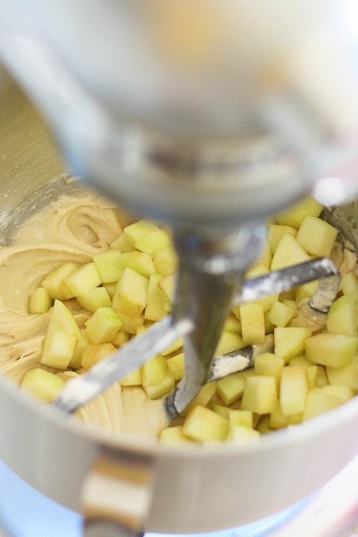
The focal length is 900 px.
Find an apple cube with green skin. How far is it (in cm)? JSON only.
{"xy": [130, 293], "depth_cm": 37.9}
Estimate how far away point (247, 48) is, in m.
0.204
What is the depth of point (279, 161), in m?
0.212
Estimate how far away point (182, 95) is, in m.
0.205
